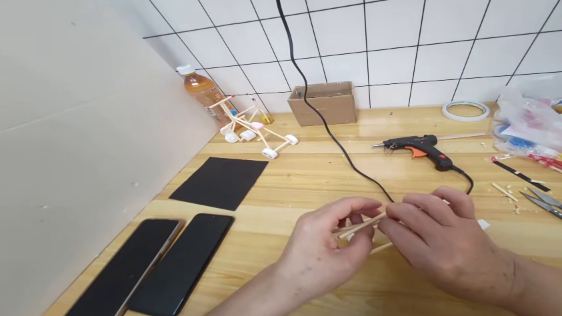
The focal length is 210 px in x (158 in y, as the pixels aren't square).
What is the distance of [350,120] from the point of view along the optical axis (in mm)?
471

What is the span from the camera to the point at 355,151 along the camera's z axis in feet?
1.313

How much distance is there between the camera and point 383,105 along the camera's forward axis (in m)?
0.485

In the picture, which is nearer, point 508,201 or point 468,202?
point 468,202

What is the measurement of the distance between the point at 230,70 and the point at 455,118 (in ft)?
1.808

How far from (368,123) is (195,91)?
0.402 m

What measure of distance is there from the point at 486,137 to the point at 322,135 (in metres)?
0.336

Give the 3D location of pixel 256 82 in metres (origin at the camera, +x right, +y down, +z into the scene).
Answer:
(-0.057, -0.252, 0.531)

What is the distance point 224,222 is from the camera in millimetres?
383

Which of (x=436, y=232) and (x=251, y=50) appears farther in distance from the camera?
(x=251, y=50)

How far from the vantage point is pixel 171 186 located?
515mm

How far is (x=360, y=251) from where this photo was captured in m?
0.176

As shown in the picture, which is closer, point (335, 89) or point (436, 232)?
point (436, 232)

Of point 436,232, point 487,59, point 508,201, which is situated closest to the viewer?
point 436,232

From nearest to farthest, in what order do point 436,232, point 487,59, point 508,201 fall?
1. point 436,232
2. point 508,201
3. point 487,59

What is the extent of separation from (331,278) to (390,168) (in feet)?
0.853

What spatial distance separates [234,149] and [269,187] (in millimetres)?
211

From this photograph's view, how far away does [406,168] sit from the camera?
0.337 metres

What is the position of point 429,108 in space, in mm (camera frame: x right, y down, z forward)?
(362, -161, 434)

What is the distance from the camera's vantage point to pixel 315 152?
0.447m

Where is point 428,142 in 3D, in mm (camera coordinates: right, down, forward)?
(273, -37, 336)

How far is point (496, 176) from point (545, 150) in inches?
3.87

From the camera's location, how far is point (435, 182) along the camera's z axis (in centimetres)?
29.8
